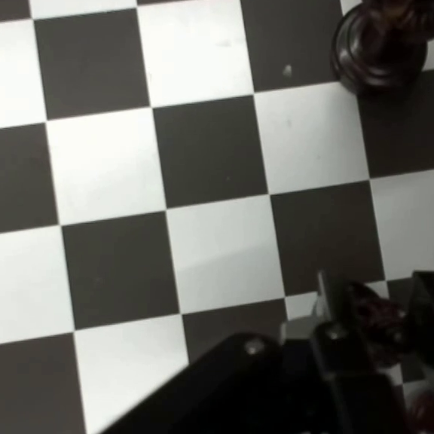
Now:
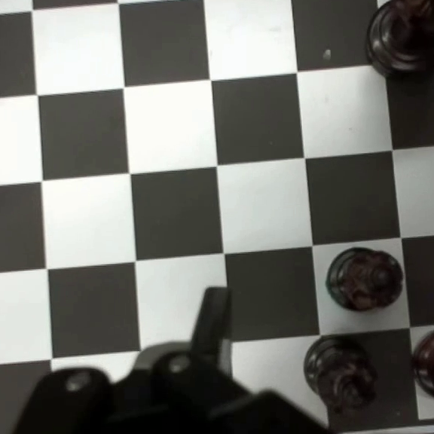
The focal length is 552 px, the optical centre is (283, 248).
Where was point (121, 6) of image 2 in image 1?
[36, 22]
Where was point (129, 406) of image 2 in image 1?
on the gripper
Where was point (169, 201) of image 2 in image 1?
[110, 255]
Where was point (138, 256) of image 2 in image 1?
[76, 325]
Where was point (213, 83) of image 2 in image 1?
[155, 110]
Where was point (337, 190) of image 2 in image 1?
[308, 229]
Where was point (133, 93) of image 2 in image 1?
[58, 127]
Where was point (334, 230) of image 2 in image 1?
[308, 277]
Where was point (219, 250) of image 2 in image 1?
[175, 310]
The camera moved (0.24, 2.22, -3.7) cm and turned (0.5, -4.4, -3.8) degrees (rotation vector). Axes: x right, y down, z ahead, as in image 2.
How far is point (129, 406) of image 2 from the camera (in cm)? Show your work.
Match in image 1: it moves with the camera, so can't triangulate
Estimated depth ≈ 10.9 cm
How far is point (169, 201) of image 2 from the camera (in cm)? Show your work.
Match in image 1: (110, 255)
Lens distortion: small
Without the rotation = (110, 255) rotated by (-0.5, 4.4, 3.8) degrees = (155, 250)
Parallax in y = 250 − 201 = 49 px
Pixels from centre = 250 − 248 = 2 px
Depth = (focal length × move down − pixels from centre × move ahead) / parallax = (552 × 2.22 − 2 × (-3.7)) / 49 = (1225.44 − (-7.4)) / 49 = 1232.84 / 49 = 25.2 cm
